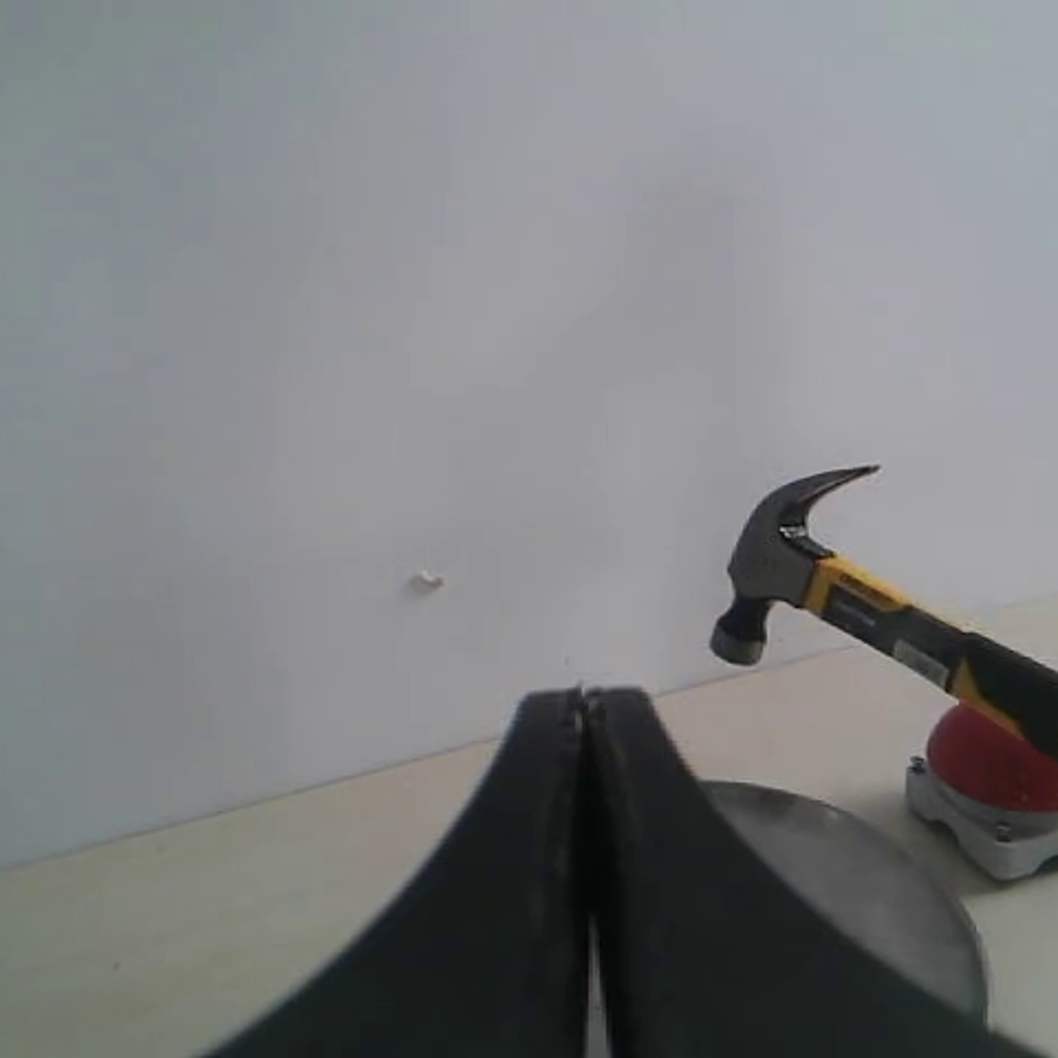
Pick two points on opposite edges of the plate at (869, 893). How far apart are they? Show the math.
Actual span ≈ 16.6 cm
Opposite edges: (739, 783), (988, 983)
Span in the image = sqrt((988 - 739)^2 + (983 - 783)^2) = 319 px
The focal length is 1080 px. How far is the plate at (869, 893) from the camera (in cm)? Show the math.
Distance = focal length * actual span / span in the image = 1080 * 16.6 / 319 = 56.2 cm
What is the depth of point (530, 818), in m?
0.088
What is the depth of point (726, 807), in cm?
61.3
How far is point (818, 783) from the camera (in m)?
0.650
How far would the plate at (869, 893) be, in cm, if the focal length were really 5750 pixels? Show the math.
Distance = focal length * actual span / span in the image = 5750 * 16.6 / 319 = 299.2 cm
